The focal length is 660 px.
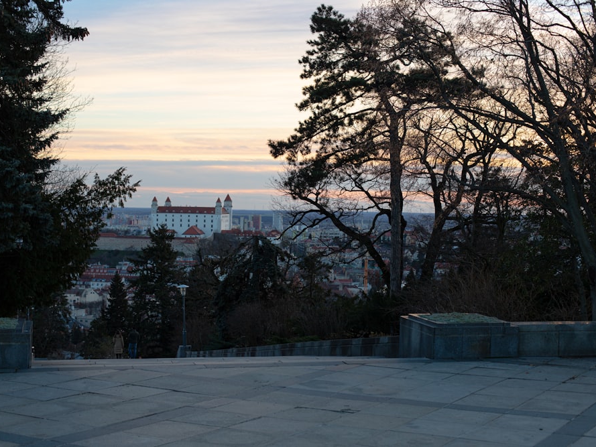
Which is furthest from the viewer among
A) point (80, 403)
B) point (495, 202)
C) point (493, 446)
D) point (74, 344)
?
point (74, 344)

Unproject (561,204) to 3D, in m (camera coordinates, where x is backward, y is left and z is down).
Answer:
(-11.46, -4.55, -0.32)

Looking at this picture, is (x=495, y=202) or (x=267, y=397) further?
(x=495, y=202)

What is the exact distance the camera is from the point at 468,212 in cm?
2128

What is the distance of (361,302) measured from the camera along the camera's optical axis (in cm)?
1948

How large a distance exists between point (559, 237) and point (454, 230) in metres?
6.30

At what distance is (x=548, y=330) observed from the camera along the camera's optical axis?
9884 mm

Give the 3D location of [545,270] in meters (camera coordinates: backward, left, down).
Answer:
(-15.31, -5.70, 1.08)

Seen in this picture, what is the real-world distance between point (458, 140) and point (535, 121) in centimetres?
732

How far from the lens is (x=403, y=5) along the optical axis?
1203 cm

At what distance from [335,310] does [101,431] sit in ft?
45.3

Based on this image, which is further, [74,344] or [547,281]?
[74,344]

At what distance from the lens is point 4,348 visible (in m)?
8.52

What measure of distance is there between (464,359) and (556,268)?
6.85 metres

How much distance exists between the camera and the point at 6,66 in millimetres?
16536

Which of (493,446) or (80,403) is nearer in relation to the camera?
(493,446)

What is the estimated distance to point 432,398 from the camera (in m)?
7.33

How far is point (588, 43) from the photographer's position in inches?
442

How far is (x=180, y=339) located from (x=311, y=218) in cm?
2036

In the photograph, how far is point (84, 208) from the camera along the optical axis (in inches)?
763

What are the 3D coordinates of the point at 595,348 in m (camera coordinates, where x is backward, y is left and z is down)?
(-9.95, -4.45, 1.87)

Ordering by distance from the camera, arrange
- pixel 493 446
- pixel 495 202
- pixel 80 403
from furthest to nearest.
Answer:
1. pixel 495 202
2. pixel 80 403
3. pixel 493 446

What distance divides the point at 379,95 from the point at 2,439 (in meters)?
14.2
